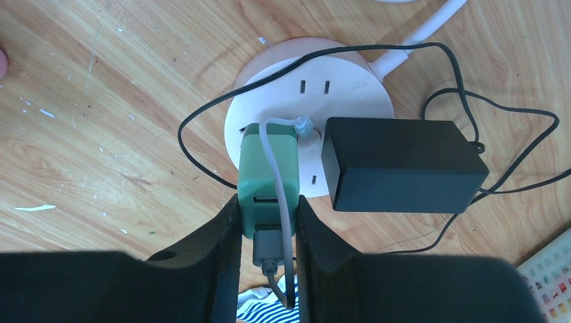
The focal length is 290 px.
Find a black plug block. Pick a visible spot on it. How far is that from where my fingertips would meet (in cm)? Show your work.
Where the fingertips would meet: pixel (271, 198), depth ~ 14.9 cm
Black plug block: pixel (405, 166), depth ~ 13.0 cm
Forward = object depth - fingertip depth = 13.0 - 14.9 = -1.9 cm
Right of the fingertips ~ 6.1 cm
Down from the fingertips ~ -1.7 cm
Straight-line distance = sqrt(forward**2 + right**2 + down**2) = sqrt((-1.9)**2 + 6.1**2 + (-1.7)**2) = 6.6 cm
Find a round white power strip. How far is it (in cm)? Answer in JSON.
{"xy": [332, 87], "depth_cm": 15.1}
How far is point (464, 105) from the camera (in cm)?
18.0
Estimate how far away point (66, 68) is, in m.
0.17
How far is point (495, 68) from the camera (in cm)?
17.7
